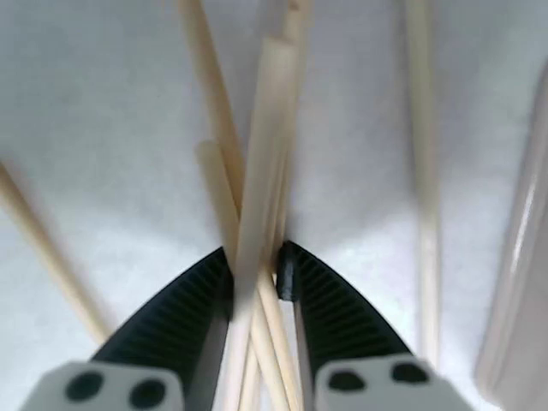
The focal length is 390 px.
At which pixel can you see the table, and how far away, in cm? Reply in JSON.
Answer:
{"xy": [103, 128], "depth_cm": 10.8}

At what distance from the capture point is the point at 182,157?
0.11 m

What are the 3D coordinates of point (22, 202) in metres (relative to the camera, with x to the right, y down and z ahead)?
(-0.078, -0.001, 0.117)

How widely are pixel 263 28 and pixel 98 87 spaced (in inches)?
1.83

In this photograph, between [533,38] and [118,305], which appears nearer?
[533,38]

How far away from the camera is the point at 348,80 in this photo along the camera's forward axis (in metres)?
0.11

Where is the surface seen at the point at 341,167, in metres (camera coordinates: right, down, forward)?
(0.018, -0.012, 0.117)

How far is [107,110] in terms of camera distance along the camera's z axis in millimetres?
106

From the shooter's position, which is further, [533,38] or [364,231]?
[364,231]

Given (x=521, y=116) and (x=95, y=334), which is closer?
(x=521, y=116)

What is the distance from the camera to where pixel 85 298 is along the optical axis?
0.437 ft

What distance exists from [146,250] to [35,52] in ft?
0.21

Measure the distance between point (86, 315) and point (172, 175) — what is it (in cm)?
6.3

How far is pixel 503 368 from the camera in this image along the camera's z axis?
0.15 metres

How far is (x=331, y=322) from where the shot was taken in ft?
0.32

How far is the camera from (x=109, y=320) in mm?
138

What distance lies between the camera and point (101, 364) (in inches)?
3.06
